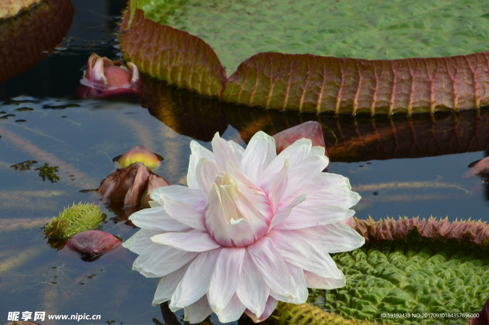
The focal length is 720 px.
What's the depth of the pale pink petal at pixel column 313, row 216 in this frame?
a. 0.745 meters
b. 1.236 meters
a

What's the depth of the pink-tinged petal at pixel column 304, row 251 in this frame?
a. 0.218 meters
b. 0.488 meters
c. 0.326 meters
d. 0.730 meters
d

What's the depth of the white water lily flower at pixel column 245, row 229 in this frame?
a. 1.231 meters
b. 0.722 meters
b

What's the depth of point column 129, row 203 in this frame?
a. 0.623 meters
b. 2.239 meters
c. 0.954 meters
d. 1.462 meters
c

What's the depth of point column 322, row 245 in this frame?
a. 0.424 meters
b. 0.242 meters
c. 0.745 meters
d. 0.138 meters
c

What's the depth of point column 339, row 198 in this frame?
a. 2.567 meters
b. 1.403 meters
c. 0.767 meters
c

